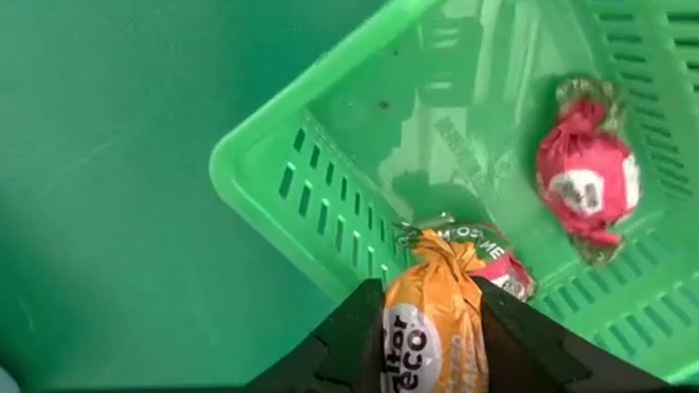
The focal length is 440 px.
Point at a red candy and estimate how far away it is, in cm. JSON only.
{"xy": [582, 179], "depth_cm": 14.2}
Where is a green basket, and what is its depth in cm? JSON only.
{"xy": [352, 233], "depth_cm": 12.7}
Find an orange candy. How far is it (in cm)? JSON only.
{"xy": [423, 353], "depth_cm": 8.4}
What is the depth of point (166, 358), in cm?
17.0
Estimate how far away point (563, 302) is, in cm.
17.3
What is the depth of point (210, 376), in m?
0.178
